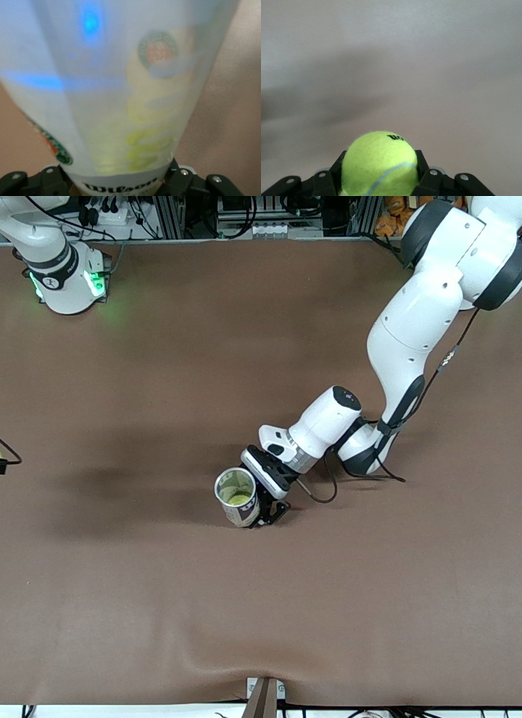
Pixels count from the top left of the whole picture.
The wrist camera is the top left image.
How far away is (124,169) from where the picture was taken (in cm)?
7.5

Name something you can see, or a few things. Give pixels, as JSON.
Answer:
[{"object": "clear plastic ball can", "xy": [118, 93]}]

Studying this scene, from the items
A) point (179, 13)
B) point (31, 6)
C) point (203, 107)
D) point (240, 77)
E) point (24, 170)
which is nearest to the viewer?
point (31, 6)

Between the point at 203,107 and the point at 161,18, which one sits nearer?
the point at 161,18

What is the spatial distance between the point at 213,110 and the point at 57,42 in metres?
0.219

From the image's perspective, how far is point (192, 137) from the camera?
7.46 inches

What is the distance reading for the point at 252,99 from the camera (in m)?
0.236

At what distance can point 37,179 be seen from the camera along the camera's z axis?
4.20 inches

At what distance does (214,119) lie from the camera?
0.209 m

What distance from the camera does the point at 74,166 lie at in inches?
3.03

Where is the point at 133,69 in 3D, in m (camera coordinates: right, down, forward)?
(0.001, -0.012, 0.065)

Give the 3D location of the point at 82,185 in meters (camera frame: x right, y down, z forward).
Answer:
(-0.027, 0.046, 0.085)

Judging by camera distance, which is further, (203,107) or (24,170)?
(203,107)

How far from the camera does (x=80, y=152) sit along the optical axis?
7.0cm

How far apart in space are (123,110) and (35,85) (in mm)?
35

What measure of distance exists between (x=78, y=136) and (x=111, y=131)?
0.014 meters

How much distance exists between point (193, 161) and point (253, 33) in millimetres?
418

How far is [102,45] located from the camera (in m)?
0.060
